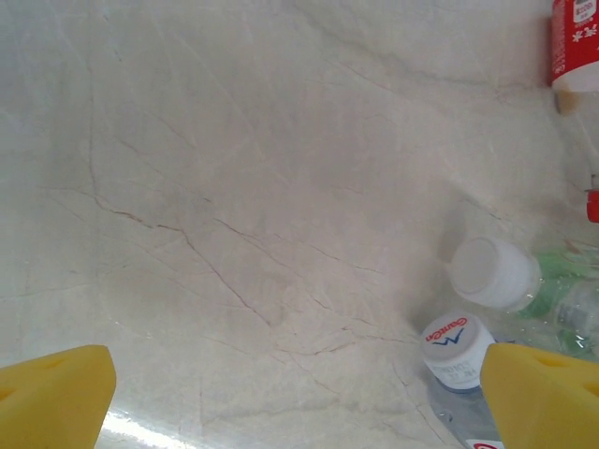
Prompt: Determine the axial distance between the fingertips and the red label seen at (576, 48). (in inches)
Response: Approximately 5.8 inches.

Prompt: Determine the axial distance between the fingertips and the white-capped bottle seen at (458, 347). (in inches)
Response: Approximately 2.0 inches.

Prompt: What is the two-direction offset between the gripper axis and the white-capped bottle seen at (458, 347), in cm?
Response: 7.1 centimetres right, then 4.5 centimetres down.

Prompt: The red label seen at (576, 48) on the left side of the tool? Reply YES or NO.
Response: NO.

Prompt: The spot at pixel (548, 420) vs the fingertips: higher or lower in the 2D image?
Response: Lower.

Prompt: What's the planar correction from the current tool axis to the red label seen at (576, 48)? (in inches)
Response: 5.9 inches right, then 2.8 inches up.

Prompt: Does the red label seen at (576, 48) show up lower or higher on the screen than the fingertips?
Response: Higher.

